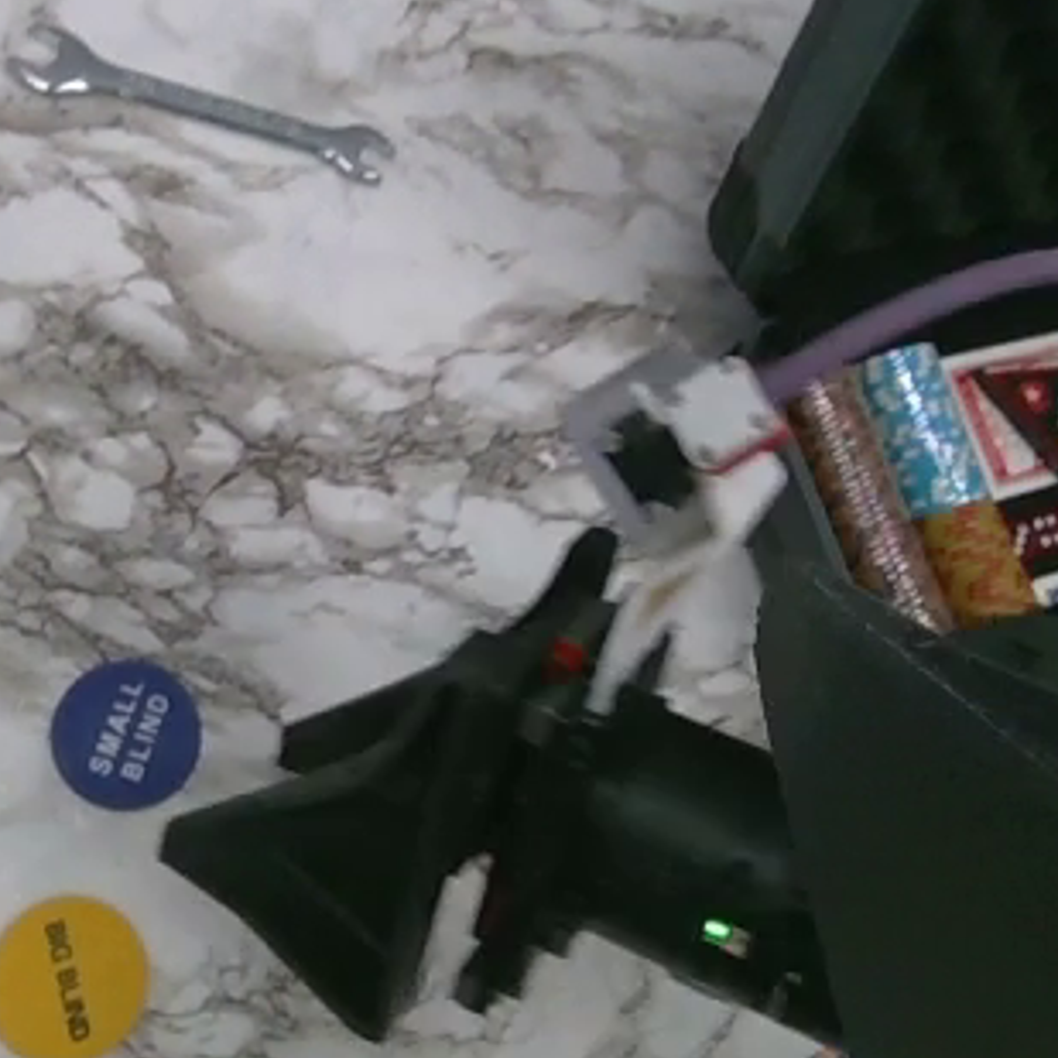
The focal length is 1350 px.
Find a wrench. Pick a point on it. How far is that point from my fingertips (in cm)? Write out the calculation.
Where the fingertips would meet: at (355, 596), depth ~ 14.9 cm
Wrench: at (49, 59), depth ~ 50.7 cm
Ahead = object depth - fingertip depth = 50.7 - 14.9 = 35.8 cm
Right of the fingertips ~ -13.1 cm
Down from the fingertips ~ -15.8 cm
Distance = sqrt(ahead**2 + right**2 + down**2) = sqrt(35.8**2 + (-13.1)**2 + (-15.8)**2) = 41.3 cm
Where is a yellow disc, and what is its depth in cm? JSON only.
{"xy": [66, 974], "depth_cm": 39.9}
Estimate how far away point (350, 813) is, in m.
0.31
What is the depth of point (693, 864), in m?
0.29
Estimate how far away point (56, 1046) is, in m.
0.39
